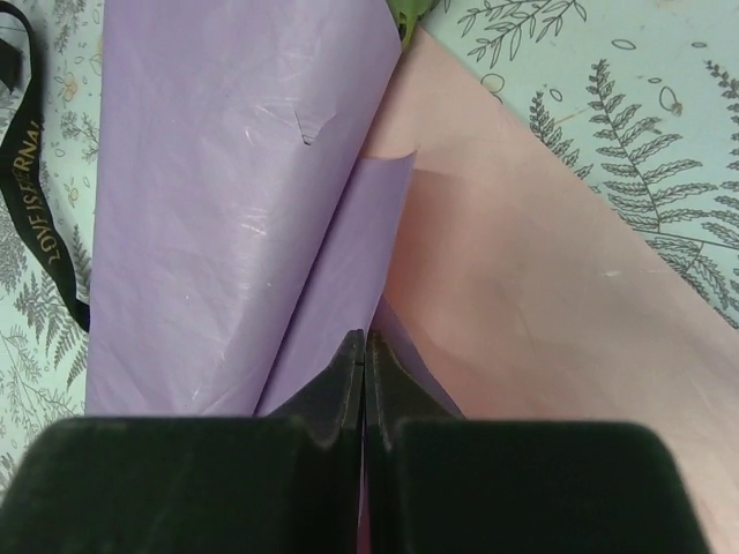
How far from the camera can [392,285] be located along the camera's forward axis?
17.2cm

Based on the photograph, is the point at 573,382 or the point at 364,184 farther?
the point at 364,184

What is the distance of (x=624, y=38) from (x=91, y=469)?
169 mm

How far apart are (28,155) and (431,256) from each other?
0.905 ft

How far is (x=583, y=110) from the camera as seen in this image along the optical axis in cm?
14.3

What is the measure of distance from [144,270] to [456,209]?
0.397 ft

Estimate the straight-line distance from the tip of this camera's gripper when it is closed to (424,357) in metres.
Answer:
0.029

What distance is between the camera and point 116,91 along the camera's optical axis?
0.571 ft

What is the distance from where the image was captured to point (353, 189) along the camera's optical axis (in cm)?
17.2

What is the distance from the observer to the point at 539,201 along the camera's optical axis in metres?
0.148

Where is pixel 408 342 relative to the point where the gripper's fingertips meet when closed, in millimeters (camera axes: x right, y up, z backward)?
(15, -3, -18)

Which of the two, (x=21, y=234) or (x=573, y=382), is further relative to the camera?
(x=21, y=234)

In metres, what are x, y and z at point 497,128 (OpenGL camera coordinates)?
(0.044, 0.053, -0.155)

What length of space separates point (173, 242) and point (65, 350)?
171 millimetres

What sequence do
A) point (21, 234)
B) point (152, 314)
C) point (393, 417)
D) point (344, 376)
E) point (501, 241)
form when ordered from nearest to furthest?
1. point (393, 417)
2. point (344, 376)
3. point (501, 241)
4. point (152, 314)
5. point (21, 234)

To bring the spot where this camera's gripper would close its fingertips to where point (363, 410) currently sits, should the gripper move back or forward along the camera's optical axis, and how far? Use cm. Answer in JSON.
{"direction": "back", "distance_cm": 6.1}

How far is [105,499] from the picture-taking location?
0.030 meters

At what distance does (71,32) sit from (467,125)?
26.7cm

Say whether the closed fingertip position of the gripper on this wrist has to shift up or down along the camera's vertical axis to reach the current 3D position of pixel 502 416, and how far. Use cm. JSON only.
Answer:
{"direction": "down", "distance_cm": 2.6}

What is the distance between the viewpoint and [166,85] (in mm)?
160

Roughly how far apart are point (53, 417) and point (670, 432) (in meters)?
0.331

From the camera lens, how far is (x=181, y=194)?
0.163m

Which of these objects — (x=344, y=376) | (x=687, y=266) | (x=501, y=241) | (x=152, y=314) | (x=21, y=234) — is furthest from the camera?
(x=21, y=234)

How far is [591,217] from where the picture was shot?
0.141 meters

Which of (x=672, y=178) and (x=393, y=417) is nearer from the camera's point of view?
(x=393, y=417)

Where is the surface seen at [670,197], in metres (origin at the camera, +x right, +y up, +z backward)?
(0.089, 0.025, -0.132)

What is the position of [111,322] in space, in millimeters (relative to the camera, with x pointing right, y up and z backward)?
(-109, -17, -189)
